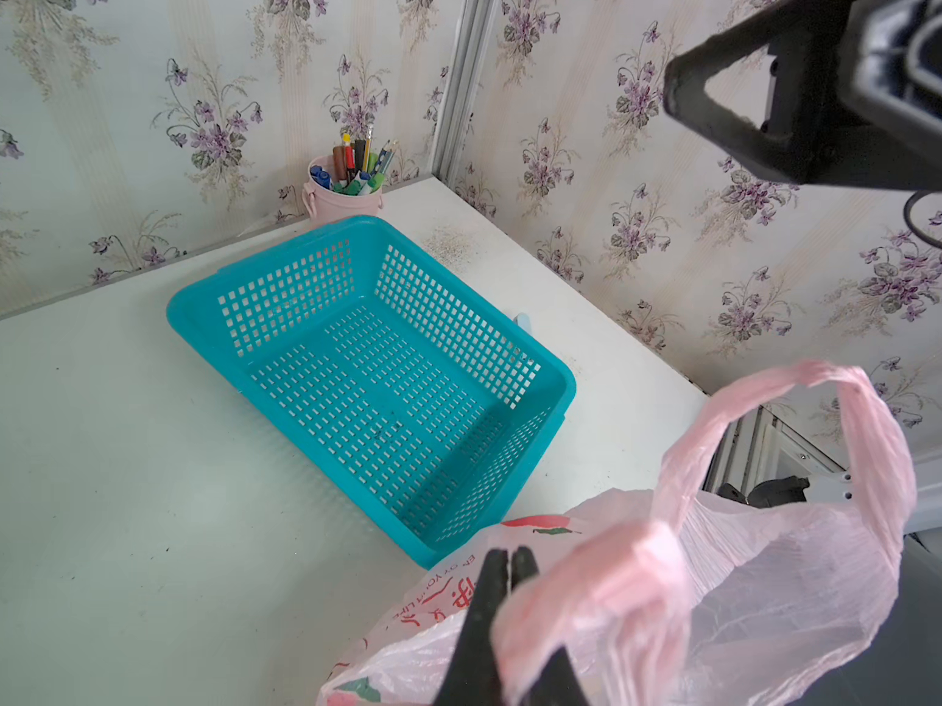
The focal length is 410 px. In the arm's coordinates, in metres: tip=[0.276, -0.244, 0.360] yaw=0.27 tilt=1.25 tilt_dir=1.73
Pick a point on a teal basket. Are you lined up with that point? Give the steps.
Teal basket: pixel (406, 384)
Where the gripper would land, going straight down: (378, 702)
Error right in the picture ≈ -0.030 m, after correcting for the viewing angle (in raw pixels, the point is right of the landing spot)
Error up in the picture ≈ 0.289 m
Picture right, in the arm's axes = (cos(yaw), sin(yaw)) = (cos(0.27), sin(0.27)) = (0.964, 0.267)
Picture up, in the arm's axes = (-sin(yaw), cos(yaw)) = (-0.267, 0.964)
Move = error right * picture right + error up * picture up = -0.030 * (0.964, 0.267) + 0.289 * (-0.267, 0.964) = (-0.106, 0.271) m
Target = tip + move = (0.276, -0.244) + (-0.106, 0.271) = (0.170, 0.027) m
Length of the move = sqrt((-0.106)^2 + 0.271^2) = 0.291 m
Lined up (within 0.02 m)? 0.291 >= 0.02, so no
